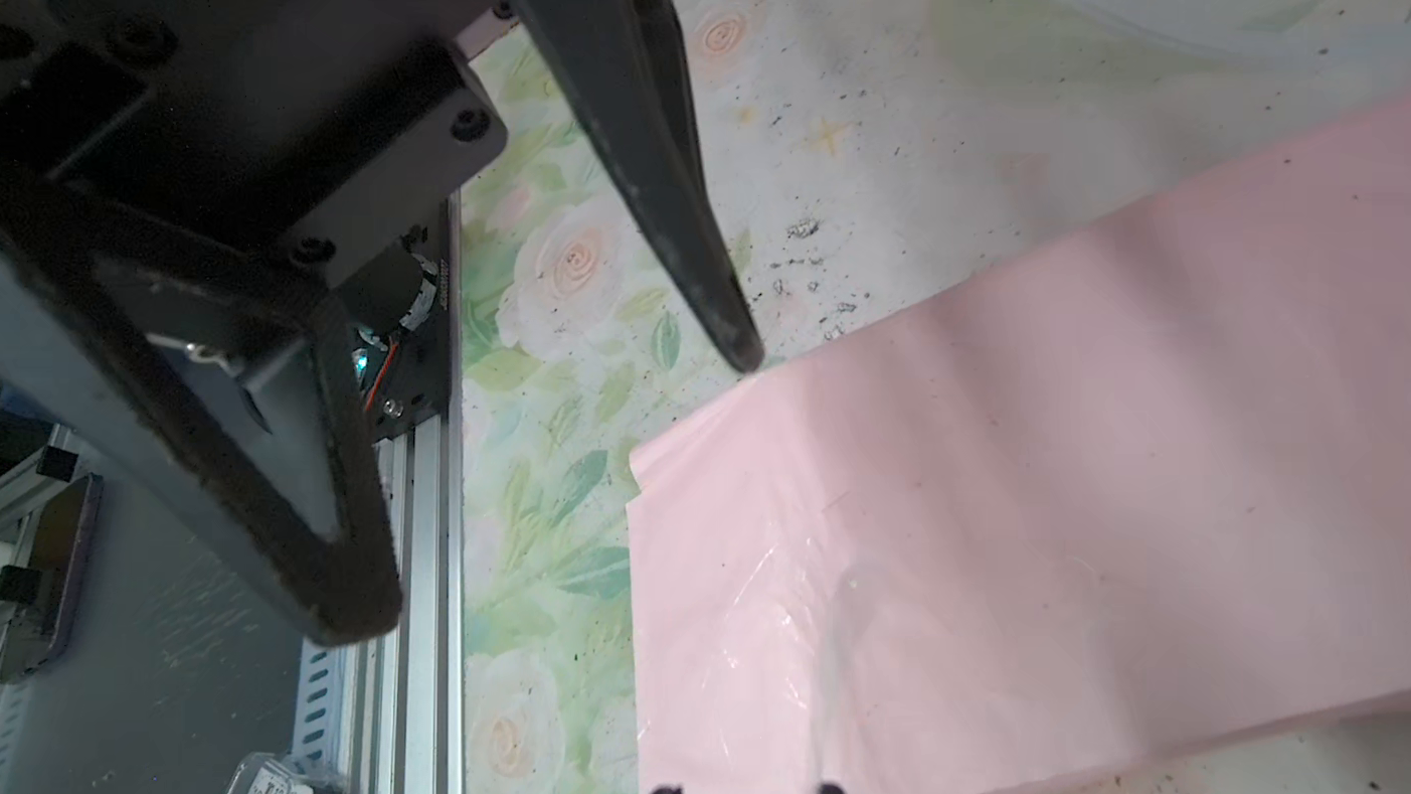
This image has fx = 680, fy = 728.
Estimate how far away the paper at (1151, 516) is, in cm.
17.2
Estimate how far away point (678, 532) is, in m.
0.24
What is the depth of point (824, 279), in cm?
34.7
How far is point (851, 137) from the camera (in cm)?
37.4
